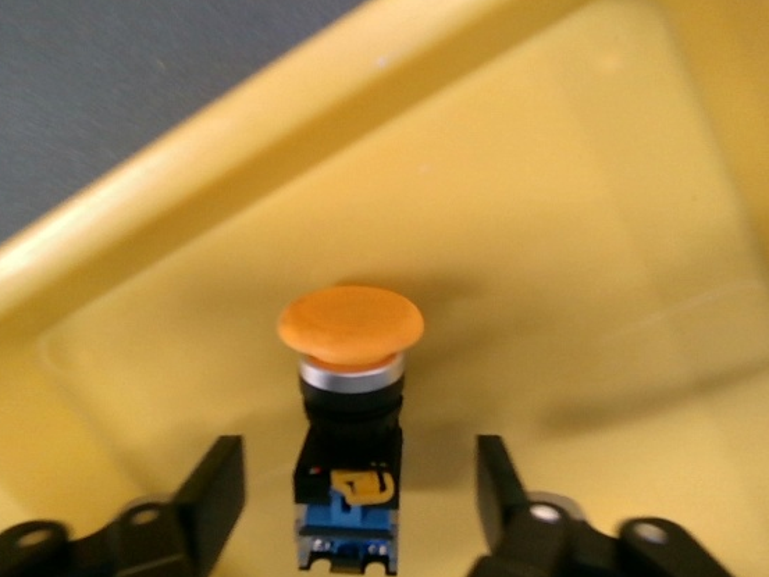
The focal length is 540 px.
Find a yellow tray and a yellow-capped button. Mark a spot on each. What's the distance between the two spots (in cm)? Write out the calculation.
Yellow tray: at (556, 141), depth ≈ 14.7 cm
Yellow-capped button: at (349, 328), depth ≈ 13.0 cm
Difference in the image plane ≈ 7.5 cm
Depth difference = 14.7 - 13.0 = 1.7 cm
Straight-line distance = sqrt(difference in the image plane^2 + depth difference^2) = sqrt(7.5^2 + 1.7^2) = 7.7 cm
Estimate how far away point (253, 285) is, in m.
0.166
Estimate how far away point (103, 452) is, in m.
0.186
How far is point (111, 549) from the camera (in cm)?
10.4
